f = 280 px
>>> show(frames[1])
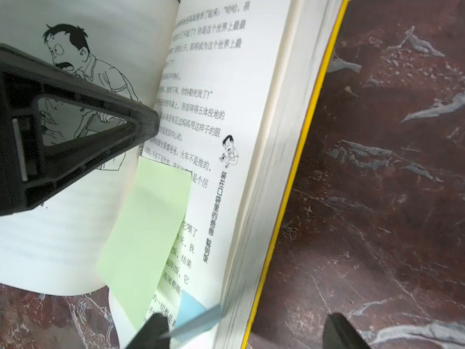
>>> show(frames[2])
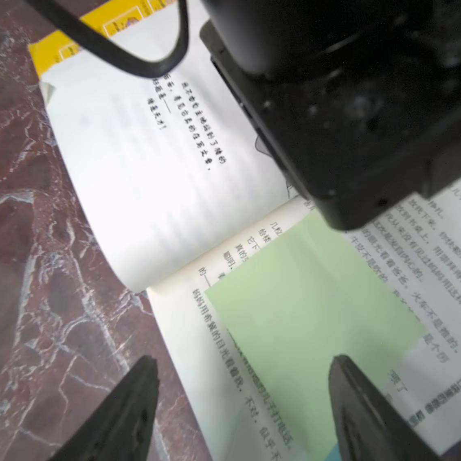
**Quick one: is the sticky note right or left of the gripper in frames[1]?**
left

